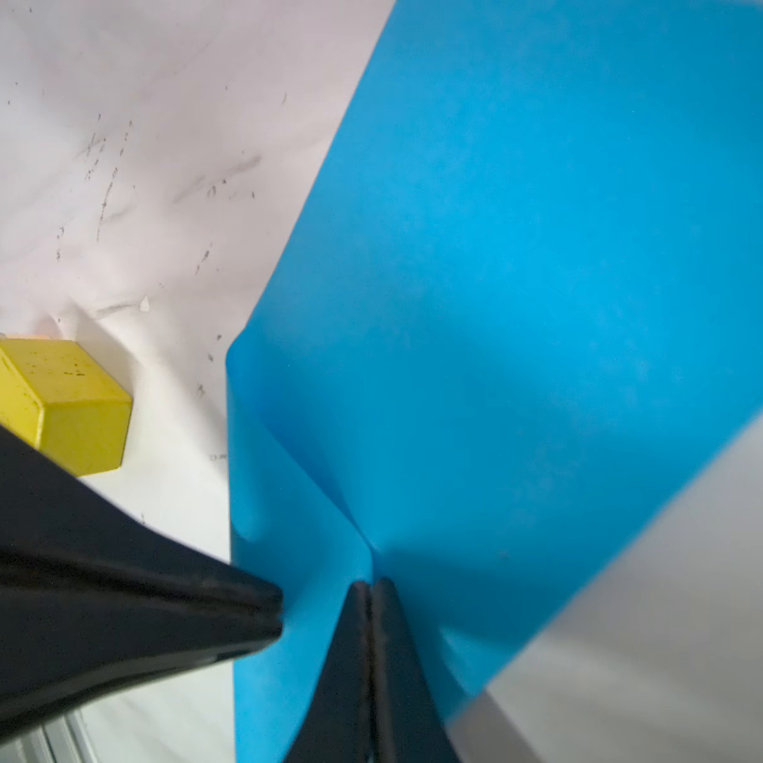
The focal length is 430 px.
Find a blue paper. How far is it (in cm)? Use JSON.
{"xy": [623, 194], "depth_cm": 6.5}
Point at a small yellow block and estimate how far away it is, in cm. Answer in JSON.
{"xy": [55, 398], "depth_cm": 14.6}
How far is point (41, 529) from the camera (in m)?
0.065
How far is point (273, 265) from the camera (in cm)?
11.8
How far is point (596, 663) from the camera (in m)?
0.073
